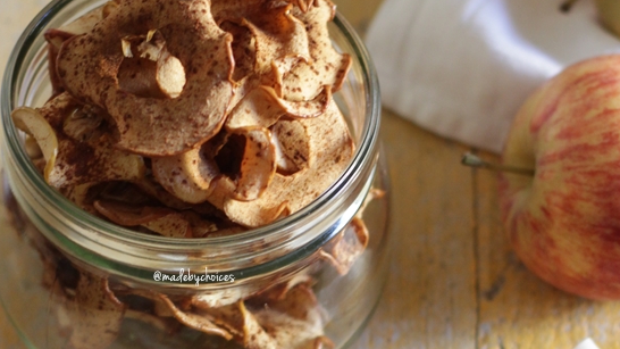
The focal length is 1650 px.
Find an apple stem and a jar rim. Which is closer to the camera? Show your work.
Apple stem: pixel (493, 165), depth ≈ 48.4 cm
Jar rim: pixel (174, 247), depth ≈ 40.5 cm
Comparison: 40.5 < 48.4
Closer: jar rim
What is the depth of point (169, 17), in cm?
40.2
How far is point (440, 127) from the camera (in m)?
0.527
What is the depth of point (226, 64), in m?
0.395
